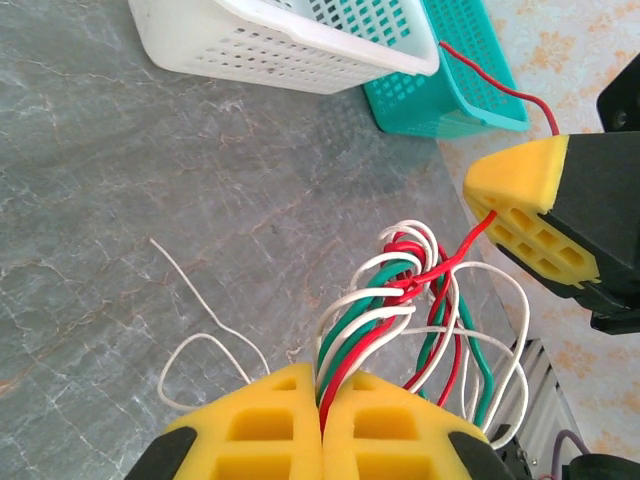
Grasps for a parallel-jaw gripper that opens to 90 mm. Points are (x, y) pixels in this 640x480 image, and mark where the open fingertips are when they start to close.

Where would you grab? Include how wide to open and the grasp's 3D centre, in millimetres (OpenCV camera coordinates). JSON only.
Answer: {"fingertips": [[369, 302], [397, 407]], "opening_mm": 39, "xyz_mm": [25, 42, 145]}

